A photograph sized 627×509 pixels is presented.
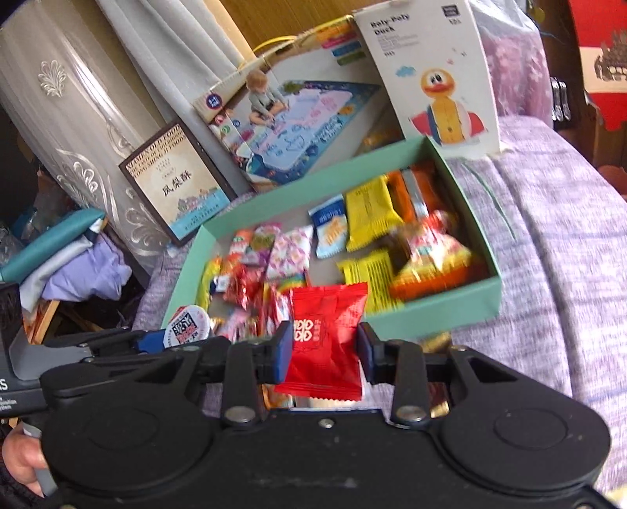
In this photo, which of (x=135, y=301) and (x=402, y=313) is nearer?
(x=402, y=313)

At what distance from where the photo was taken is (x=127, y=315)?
915 millimetres

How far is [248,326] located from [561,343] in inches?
12.25

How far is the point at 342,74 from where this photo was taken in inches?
14.53

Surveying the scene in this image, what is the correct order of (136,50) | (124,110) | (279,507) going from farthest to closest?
(124,110) > (136,50) > (279,507)

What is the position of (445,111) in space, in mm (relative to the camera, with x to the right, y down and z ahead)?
(158, -192, 321)

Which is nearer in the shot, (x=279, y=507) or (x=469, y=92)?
(x=279, y=507)

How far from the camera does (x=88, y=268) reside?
0.397 metres

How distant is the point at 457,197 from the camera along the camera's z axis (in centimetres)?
27.0

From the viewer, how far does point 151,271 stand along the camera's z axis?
63.6 cm

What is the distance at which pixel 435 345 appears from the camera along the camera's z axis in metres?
0.227

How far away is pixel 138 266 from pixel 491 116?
0.821 m

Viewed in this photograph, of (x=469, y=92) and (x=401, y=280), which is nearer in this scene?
(x=401, y=280)

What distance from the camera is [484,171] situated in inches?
12.80

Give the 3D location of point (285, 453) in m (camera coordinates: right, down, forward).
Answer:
(-0.007, 0.036, 0.045)

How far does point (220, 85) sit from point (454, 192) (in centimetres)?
39.1

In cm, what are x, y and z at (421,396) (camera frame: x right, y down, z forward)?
(2.3, 3.3, 6.2)

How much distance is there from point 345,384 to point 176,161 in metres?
0.544

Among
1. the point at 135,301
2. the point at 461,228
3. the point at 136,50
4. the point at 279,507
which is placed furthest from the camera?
the point at 135,301

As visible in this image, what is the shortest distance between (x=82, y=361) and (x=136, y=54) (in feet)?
1.668

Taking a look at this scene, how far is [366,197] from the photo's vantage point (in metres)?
0.357

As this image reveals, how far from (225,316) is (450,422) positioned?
14.00 inches

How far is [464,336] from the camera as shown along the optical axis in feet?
0.728
